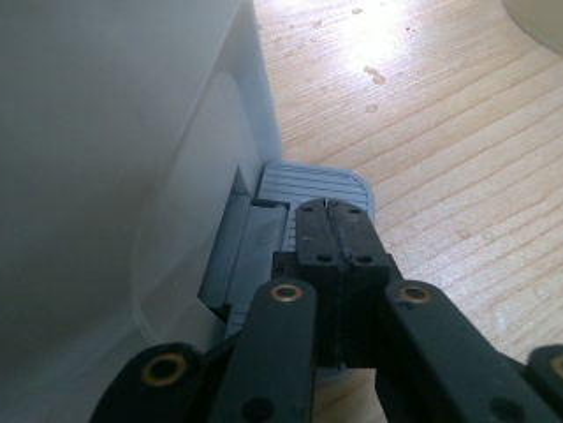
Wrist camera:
> How far into the scene is the point at (556, 267), counting from the camera? Roughly is fine.
11 cm
> camera-to-point at (298, 129) minus camera-to-point at (532, 240)? Roughly is fine.
4 cm
> What's the distance to the point at (347, 71) from the camera position? Roughly is fine.
18 cm
